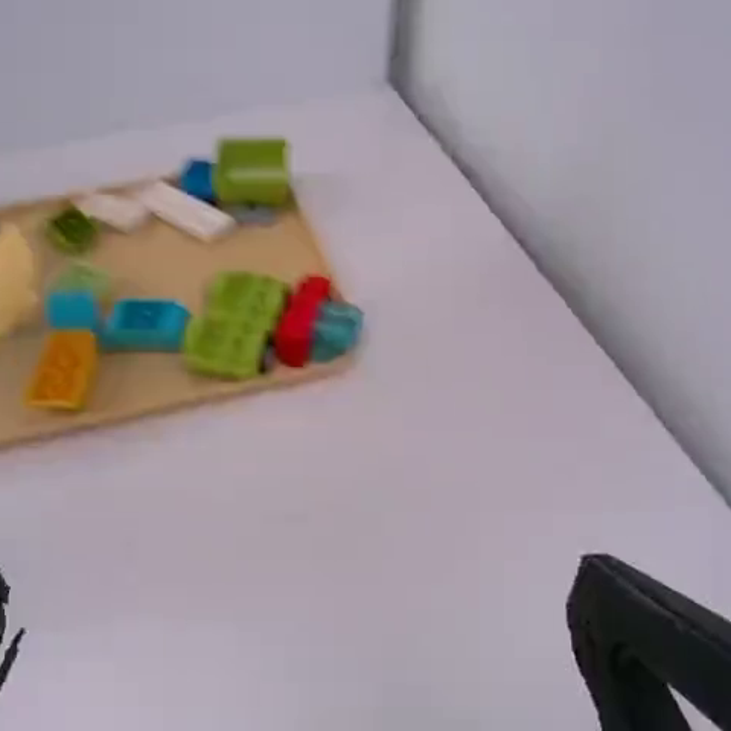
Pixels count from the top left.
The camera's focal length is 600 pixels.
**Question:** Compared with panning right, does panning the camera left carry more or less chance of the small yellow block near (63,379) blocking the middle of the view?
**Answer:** more

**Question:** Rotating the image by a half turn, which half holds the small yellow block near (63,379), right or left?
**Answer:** right

